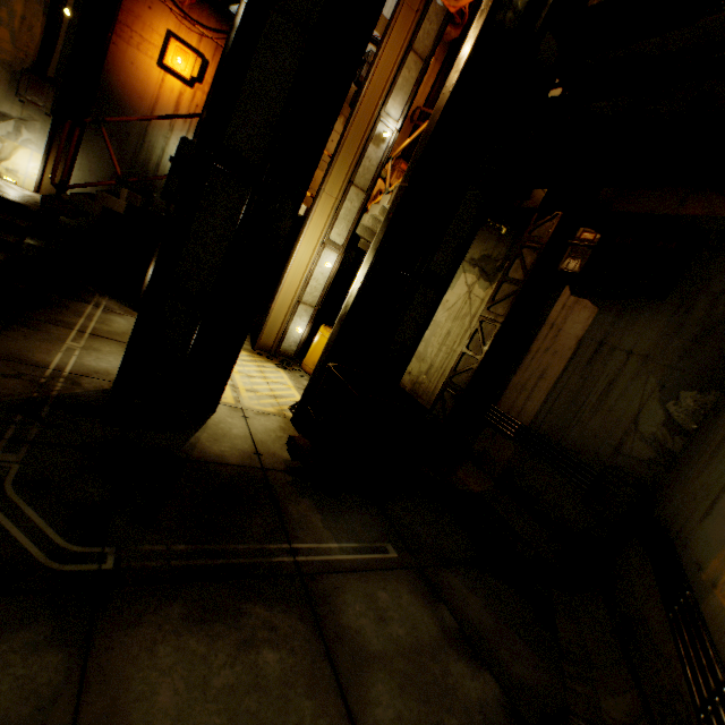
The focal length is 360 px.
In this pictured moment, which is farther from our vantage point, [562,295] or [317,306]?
[317,306]

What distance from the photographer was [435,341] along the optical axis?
28.0 feet

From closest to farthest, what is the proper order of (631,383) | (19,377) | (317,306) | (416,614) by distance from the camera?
(416,614) → (19,377) → (631,383) → (317,306)

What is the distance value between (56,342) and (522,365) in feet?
23.9

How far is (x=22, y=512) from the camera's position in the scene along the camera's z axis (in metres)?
2.59

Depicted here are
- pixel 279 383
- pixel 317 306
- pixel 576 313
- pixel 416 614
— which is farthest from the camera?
pixel 317 306

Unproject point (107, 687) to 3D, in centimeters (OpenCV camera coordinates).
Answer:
(-136, 173, 193)

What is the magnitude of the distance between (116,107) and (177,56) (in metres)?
1.76

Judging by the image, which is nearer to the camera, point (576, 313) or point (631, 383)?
point (631, 383)

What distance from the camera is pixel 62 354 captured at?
15.6 ft

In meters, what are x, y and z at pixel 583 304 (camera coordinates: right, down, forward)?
(3.67, -0.97, 6.00)

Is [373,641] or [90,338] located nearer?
[373,641]

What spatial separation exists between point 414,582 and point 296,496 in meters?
1.55

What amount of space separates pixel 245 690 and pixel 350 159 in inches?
348

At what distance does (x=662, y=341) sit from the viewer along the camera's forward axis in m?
5.01

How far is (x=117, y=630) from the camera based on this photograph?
7.18 ft

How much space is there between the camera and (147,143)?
8.52 metres

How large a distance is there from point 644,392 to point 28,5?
12.8 m

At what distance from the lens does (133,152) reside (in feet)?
27.8

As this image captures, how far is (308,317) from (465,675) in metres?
7.58

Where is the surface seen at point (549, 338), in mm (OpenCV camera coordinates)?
(3265, -424, 6312)

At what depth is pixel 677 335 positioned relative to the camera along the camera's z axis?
4883 millimetres

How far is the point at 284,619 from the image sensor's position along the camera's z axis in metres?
2.74
